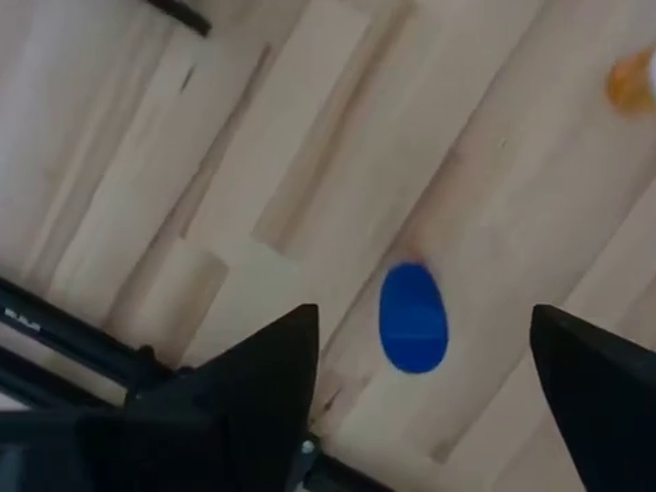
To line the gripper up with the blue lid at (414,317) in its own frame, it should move 0.3 cm right and 6.4 cm down.
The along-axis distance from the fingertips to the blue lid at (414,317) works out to 12.2 cm.
